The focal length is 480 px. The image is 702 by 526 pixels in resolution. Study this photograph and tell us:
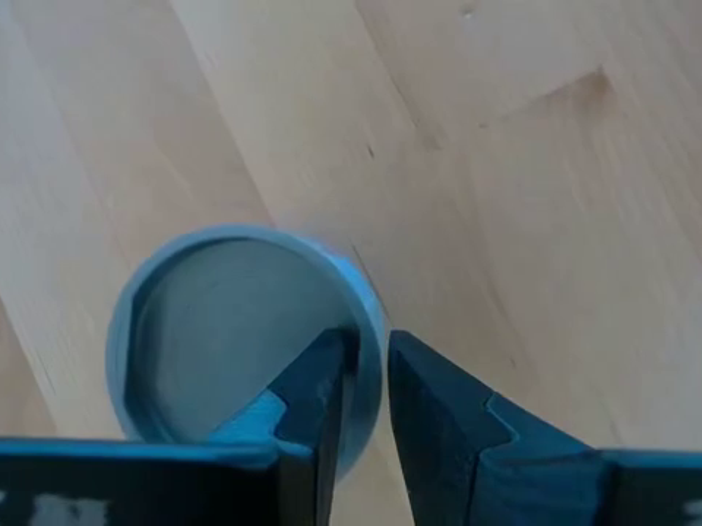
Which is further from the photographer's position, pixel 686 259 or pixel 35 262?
pixel 35 262

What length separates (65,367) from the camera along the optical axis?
141 mm

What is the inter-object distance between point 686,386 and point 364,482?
3.35 inches

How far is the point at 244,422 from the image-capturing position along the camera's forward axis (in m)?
0.06

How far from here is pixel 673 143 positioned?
120mm

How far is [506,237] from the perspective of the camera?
12.5 cm

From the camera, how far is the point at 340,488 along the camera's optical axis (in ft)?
0.43

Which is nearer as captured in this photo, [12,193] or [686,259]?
[686,259]

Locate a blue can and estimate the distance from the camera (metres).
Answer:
(230, 333), 0.124 metres

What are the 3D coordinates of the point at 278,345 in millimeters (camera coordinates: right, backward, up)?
(-19, -123, -22)

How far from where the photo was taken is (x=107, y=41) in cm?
13.7

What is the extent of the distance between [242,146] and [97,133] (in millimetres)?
47

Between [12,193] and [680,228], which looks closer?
[680,228]

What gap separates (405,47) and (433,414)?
0.317 ft

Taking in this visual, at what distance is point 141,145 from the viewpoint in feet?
0.45

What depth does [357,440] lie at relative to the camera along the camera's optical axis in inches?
4.53

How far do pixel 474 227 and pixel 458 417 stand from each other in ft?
0.23

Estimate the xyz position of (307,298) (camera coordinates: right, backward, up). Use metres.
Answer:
(-0.011, -0.120, -0.009)
